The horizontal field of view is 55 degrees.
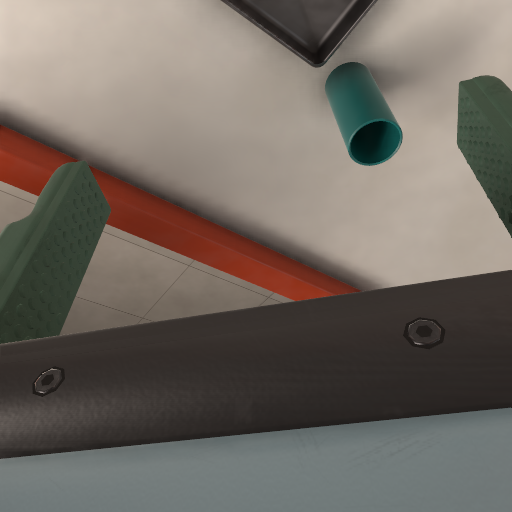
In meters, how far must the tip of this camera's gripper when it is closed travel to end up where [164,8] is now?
0.463

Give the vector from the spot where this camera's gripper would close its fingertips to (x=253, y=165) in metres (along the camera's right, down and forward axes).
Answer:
(-0.007, -0.097, 0.546)

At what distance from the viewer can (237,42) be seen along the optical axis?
56.7cm

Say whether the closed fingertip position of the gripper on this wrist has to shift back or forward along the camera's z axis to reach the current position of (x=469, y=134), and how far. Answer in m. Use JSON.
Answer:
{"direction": "back", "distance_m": 0.020}

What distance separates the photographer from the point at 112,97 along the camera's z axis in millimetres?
601

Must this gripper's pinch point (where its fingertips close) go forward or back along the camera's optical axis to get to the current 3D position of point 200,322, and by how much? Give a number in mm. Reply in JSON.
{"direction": "back", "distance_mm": 80}

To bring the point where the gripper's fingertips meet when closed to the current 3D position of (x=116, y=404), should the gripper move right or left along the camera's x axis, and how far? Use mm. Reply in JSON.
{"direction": "left", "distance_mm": 21}

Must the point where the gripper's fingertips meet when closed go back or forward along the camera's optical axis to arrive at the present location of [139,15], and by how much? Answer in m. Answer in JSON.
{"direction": "forward", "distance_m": 0.386}

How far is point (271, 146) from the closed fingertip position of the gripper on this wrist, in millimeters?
539

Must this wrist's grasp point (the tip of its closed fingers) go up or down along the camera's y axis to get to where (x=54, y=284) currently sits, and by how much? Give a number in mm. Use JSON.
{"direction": "down", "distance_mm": 39}

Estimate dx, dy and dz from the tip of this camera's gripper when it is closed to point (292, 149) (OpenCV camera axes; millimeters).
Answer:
(47, -117, 532)

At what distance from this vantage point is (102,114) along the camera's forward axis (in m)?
0.616

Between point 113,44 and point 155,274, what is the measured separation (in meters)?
1.464

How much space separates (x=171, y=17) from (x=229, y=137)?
0.549 ft

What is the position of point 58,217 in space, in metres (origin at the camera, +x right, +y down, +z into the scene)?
(-0.053, -0.010, 0.132)

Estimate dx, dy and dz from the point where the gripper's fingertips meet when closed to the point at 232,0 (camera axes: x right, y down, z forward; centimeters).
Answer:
(-2.8, -23.4, 36.0)

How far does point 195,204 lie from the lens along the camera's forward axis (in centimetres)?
73.7

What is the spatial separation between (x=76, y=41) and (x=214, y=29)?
15.5 centimetres

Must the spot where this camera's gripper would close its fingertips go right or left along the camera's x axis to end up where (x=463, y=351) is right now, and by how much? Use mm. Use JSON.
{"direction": "right", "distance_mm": 20}

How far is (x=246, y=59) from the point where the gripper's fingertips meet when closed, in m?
0.478
